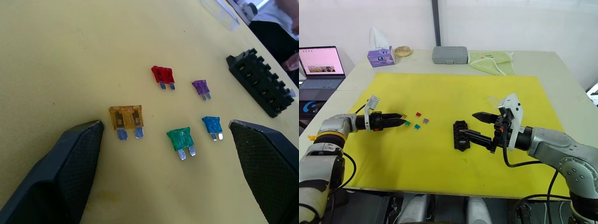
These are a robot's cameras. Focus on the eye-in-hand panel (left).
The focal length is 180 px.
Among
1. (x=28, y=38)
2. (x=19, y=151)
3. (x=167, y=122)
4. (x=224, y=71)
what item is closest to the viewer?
(x=19, y=151)

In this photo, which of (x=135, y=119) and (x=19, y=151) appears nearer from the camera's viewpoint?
(x=19, y=151)

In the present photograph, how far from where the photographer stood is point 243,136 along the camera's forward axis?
8.6 cm

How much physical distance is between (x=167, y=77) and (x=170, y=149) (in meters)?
0.059

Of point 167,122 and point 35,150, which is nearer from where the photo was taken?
point 35,150

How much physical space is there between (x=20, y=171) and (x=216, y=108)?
0.151 m

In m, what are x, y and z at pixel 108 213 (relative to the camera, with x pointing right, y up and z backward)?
(-0.017, -0.041, -0.074)

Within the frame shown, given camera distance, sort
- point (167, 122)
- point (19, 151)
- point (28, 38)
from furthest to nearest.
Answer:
point (167, 122) → point (28, 38) → point (19, 151)

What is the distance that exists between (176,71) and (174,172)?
0.090 meters

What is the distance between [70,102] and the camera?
0.088m

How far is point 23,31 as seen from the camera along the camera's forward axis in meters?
0.093

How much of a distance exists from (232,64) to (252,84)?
0.038 meters

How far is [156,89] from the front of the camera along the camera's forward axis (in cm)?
13.0

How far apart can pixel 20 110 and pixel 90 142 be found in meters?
0.032

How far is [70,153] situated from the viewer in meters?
0.060

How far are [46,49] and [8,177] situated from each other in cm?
6.4

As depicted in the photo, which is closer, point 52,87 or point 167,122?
point 52,87

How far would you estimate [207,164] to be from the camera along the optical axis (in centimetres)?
12.0

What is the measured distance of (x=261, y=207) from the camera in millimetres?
72

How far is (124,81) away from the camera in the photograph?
115 mm

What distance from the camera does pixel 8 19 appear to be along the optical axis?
91 mm

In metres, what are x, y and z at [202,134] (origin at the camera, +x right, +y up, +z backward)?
(0.039, -0.017, -0.134)

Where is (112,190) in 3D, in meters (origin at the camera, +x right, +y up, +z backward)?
(-0.016, -0.034, -0.080)
